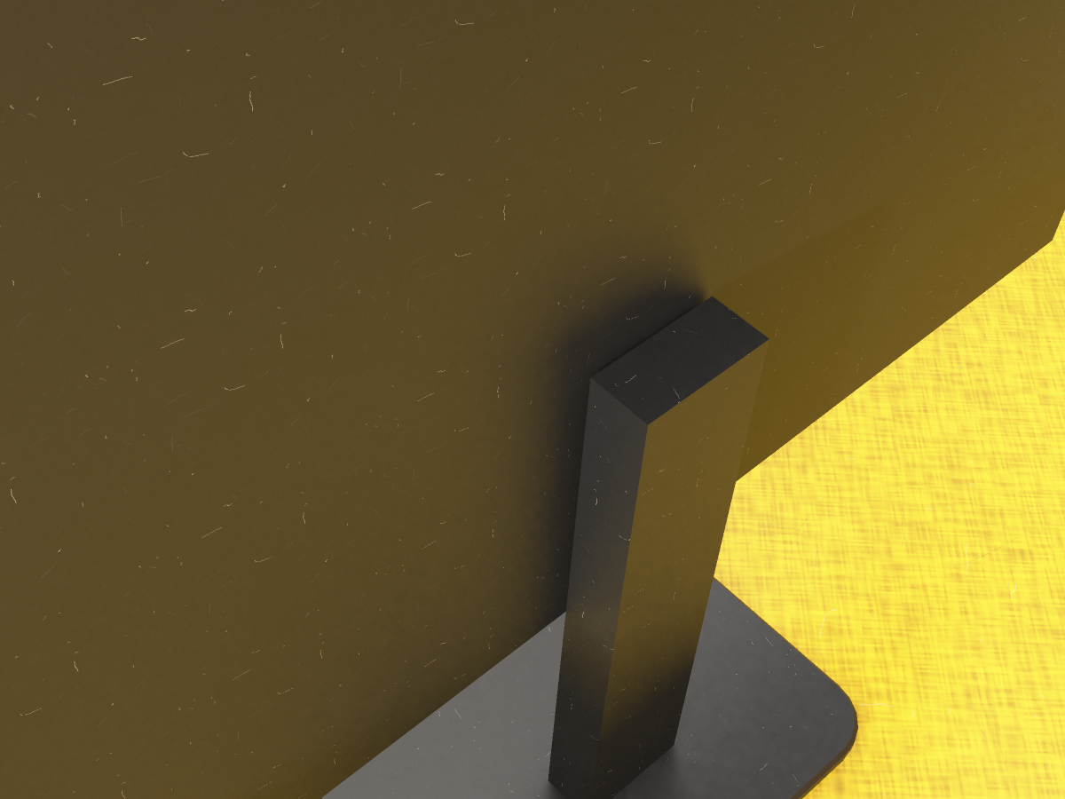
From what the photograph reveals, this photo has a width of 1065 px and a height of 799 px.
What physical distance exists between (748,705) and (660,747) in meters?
0.05

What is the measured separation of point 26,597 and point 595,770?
0.33 meters

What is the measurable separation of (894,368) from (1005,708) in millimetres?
217

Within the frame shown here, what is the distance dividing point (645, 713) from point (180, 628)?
0.917ft

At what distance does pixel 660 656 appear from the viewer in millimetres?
587

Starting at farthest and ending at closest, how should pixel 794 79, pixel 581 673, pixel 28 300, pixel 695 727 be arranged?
1. pixel 695 727
2. pixel 581 673
3. pixel 794 79
4. pixel 28 300

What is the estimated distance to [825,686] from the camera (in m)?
0.70

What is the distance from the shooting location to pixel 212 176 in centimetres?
29.6

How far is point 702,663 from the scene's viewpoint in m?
0.71

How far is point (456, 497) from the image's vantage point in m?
0.45

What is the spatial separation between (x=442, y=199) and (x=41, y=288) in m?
0.10

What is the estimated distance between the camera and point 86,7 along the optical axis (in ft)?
0.83

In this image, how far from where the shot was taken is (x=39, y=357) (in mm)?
293

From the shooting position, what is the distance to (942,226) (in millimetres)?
597

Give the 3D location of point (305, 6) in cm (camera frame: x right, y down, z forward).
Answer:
(-4.4, -7.6, 28.7)

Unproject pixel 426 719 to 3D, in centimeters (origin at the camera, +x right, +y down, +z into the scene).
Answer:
(-4.9, 14.6, 68.0)

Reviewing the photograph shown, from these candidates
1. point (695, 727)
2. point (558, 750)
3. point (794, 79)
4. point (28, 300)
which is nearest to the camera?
point (28, 300)

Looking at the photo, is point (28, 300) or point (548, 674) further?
point (548, 674)

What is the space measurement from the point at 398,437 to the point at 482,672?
16.5 cm

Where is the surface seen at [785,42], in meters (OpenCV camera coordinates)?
(0.072, -0.101, 0.423)

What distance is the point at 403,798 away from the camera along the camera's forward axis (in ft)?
2.15

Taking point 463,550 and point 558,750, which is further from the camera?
point 558,750
